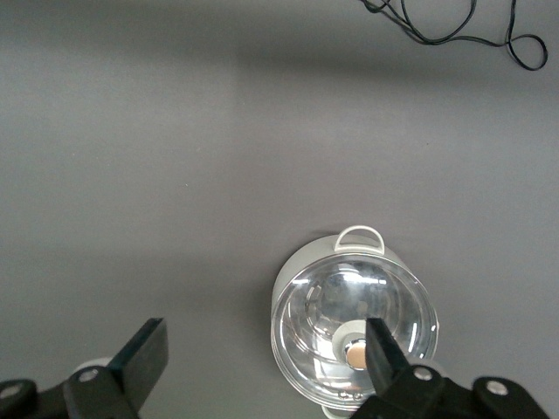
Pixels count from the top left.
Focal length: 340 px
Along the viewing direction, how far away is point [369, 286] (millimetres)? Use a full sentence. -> The camera sees point [369, 286] at a depth of 584 mm.
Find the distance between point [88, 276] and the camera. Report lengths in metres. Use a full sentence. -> Point [88, 276] has a depth from the camera of 0.620 m.
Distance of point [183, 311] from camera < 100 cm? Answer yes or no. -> yes
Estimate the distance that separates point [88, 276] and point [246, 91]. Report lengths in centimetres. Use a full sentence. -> The distance of point [88, 276] from point [246, 91] is about 44.3 cm.
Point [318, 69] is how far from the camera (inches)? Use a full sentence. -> Relative to the camera, point [318, 69] sits at a depth of 22.4 in.
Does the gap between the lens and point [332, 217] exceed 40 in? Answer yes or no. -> no
